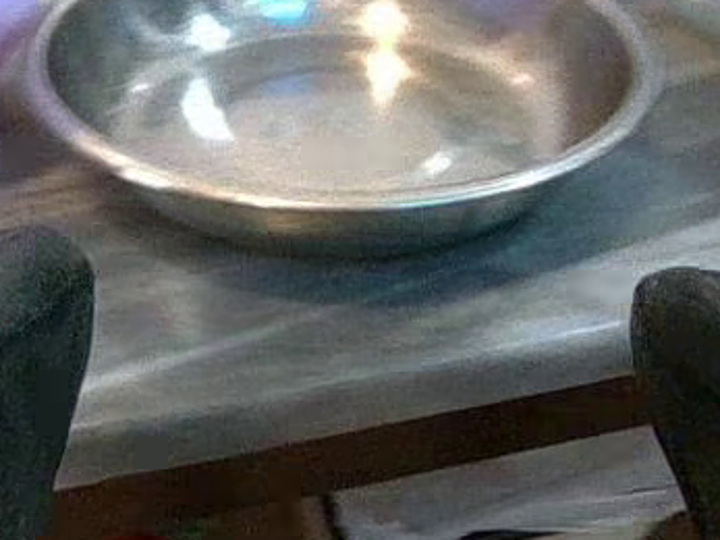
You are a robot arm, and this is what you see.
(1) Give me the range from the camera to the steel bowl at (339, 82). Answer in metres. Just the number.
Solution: 0.251
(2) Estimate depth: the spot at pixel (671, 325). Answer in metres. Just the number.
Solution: 0.094
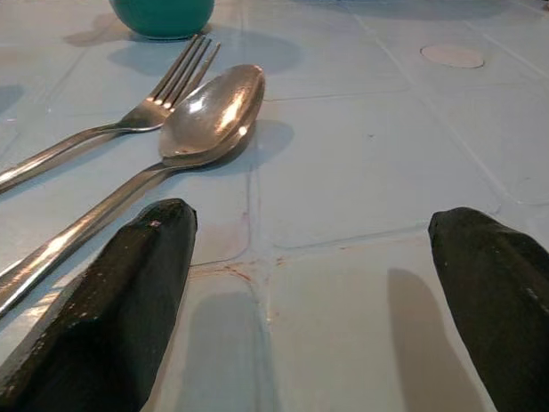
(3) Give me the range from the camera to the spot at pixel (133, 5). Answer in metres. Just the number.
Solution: 0.247
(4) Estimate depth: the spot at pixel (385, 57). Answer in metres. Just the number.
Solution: 0.266
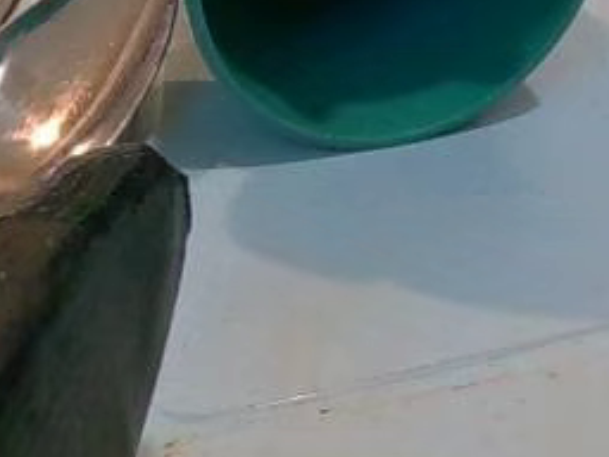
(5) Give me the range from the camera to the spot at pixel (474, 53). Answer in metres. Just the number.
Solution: 0.207
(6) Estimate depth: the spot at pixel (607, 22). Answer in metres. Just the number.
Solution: 0.236
